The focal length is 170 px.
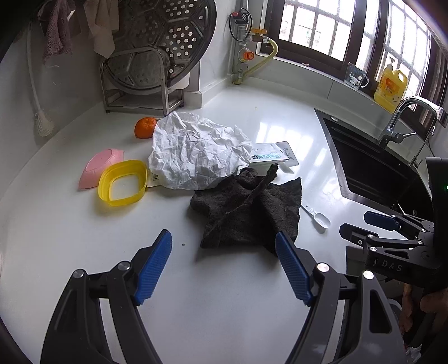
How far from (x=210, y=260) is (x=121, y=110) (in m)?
0.433

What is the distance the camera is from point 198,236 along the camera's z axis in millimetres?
180

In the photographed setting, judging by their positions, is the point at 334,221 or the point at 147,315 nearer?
the point at 147,315

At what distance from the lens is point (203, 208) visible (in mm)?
184

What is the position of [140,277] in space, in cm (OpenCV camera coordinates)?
(-4.0, 4.3, 6.6)

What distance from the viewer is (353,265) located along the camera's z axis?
16.3cm

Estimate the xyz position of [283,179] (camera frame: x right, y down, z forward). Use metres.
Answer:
(0.091, -0.012, 0.252)

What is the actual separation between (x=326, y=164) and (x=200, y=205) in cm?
26.4

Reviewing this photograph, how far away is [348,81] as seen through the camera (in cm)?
46.1

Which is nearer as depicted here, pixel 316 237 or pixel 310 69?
pixel 316 237

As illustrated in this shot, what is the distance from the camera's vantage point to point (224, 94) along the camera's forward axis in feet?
1.581

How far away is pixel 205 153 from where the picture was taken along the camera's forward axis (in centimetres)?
22.3

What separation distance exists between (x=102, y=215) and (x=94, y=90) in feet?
1.215

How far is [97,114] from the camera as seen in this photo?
343 millimetres

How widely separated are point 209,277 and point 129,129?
12.91 inches

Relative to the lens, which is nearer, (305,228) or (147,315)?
(147,315)

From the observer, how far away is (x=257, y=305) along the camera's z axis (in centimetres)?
13.5
